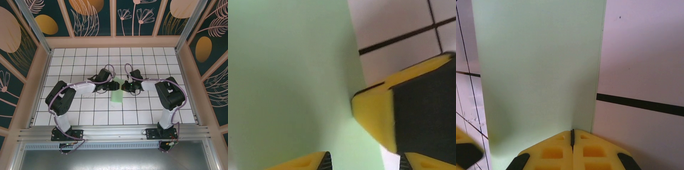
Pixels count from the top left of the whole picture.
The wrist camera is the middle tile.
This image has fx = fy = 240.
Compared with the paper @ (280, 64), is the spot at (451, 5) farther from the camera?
Yep
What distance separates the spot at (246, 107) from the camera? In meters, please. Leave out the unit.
0.122
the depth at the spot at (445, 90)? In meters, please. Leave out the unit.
0.105
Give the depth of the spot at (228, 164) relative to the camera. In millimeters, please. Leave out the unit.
118
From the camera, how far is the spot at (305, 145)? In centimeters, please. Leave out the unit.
13.7
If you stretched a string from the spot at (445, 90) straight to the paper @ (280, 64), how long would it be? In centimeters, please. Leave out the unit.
8.6
